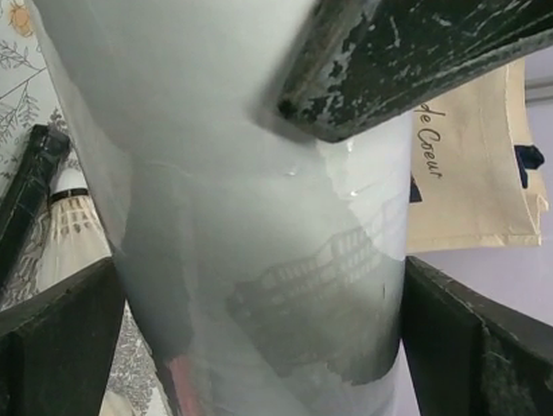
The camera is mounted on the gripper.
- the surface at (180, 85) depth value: 2.7 inches.
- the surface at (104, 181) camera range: 3.4 inches.
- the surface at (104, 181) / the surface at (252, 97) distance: 1.2 inches.
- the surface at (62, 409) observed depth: 4.1 inches.
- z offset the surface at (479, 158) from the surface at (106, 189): 15.8 inches.
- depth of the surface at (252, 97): 2.8 inches.
